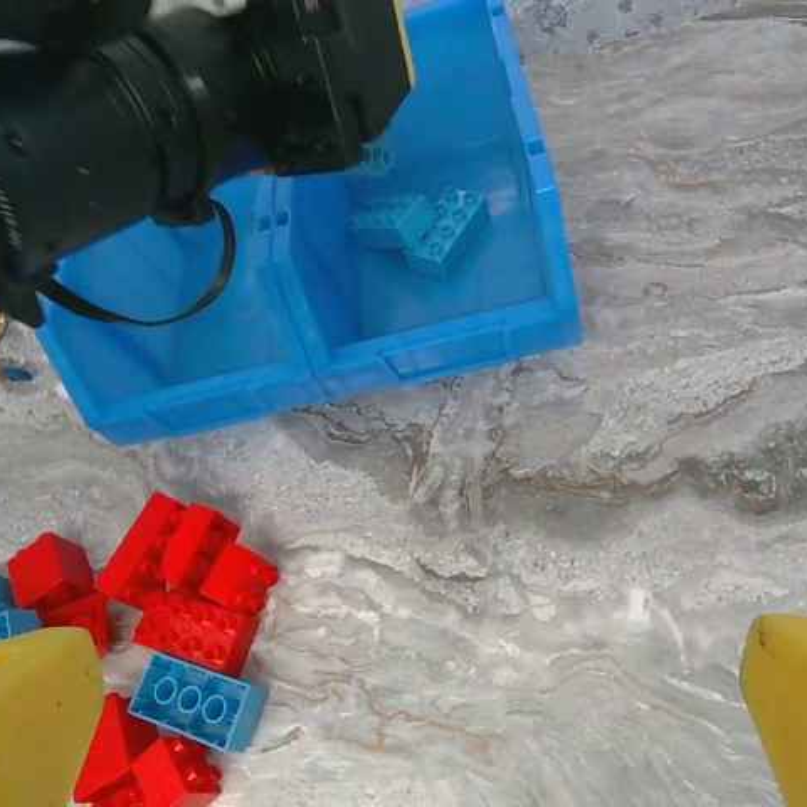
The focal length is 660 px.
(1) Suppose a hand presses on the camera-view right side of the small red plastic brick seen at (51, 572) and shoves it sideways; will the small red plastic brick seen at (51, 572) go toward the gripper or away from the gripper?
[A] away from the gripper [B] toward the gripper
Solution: A
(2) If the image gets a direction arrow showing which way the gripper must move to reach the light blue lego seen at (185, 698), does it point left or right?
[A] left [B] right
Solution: A
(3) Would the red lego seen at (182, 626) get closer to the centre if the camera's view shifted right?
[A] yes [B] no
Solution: B
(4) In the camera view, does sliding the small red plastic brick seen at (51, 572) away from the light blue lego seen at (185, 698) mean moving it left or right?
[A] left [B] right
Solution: A
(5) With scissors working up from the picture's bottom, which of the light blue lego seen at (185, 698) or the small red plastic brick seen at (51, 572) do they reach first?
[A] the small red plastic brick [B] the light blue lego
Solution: B
